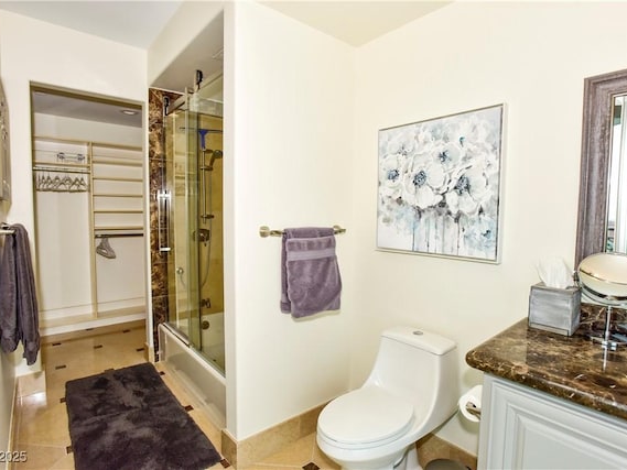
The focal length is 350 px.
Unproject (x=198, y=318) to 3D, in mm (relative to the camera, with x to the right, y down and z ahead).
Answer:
(-843, 617, 2623)

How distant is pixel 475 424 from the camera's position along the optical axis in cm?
176

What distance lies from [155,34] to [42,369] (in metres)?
2.62

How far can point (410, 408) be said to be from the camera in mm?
1627

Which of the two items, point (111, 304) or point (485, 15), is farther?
point (111, 304)

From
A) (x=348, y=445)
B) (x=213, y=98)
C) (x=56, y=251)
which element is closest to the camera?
(x=348, y=445)

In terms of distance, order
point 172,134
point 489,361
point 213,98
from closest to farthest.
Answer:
1. point 489,361
2. point 213,98
3. point 172,134

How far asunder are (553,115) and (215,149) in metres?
1.94

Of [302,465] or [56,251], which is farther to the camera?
[56,251]

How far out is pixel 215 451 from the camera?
199cm

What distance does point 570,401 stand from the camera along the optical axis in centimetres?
93

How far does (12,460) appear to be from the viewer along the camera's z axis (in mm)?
1832

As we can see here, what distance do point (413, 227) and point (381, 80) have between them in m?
0.90

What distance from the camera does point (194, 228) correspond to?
2682 mm

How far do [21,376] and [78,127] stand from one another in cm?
278

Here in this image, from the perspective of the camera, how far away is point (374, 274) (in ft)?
7.25

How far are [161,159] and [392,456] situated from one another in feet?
8.91

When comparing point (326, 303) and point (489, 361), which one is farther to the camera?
point (326, 303)

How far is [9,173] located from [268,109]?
1.77 meters

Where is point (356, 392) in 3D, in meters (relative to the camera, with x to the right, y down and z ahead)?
(0.22, 0.80, 1.80)

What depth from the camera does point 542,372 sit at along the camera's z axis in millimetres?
997

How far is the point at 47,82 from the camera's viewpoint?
8.17ft

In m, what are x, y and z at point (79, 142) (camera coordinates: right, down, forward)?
(-2.60, -1.03, 3.98)
